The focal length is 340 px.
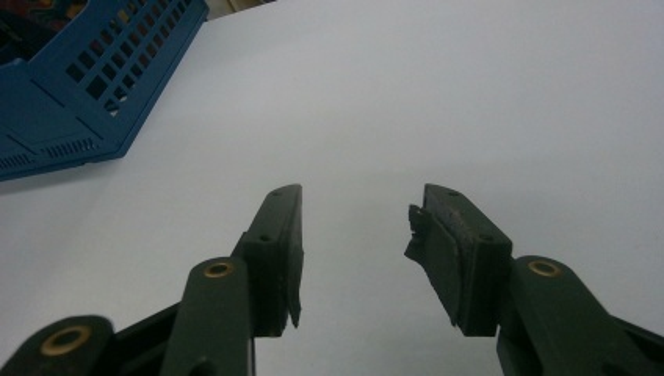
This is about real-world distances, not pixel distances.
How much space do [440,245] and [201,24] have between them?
0.447 meters

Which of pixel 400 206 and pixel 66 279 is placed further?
pixel 66 279

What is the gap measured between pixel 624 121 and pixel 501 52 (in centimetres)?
8.6

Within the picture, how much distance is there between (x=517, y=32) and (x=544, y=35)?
0.017 meters

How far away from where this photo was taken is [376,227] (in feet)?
0.575

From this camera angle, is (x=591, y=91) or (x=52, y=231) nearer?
(x=591, y=91)

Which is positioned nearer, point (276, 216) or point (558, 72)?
point (276, 216)

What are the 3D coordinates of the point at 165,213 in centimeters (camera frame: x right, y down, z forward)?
(-11.5, 1.8, 23.5)

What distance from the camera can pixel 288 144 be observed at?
23.5 centimetres

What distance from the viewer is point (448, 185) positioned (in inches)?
6.95

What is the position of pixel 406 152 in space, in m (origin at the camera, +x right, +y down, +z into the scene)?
(0.044, -0.021, 0.198)

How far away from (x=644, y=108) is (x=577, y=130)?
3.1 centimetres

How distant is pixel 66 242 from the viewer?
0.252m

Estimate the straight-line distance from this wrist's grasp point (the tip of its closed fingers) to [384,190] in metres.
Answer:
0.078

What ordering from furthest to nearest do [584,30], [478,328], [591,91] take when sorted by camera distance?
1. [584,30]
2. [591,91]
3. [478,328]

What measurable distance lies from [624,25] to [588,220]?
0.141m

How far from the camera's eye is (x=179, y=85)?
1.127 ft

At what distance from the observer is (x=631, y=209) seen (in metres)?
0.141

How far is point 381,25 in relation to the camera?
0.946ft

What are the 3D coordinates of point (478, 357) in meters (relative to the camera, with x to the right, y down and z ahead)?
(0.056, 0.064, 0.128)

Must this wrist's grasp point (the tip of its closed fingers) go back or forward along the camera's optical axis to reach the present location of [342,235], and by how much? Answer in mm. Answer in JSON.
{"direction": "forward", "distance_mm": 67}

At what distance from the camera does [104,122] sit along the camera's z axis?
0.283 metres

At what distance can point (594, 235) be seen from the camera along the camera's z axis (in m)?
0.140

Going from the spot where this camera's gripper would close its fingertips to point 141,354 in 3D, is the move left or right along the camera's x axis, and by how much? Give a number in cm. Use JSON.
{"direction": "left", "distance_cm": 4.3}

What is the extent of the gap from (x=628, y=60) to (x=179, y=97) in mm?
342

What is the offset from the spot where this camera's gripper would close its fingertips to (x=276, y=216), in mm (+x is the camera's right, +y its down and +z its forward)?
(-22, 1, -28)

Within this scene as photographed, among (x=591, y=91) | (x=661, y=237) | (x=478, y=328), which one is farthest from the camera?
(x=591, y=91)
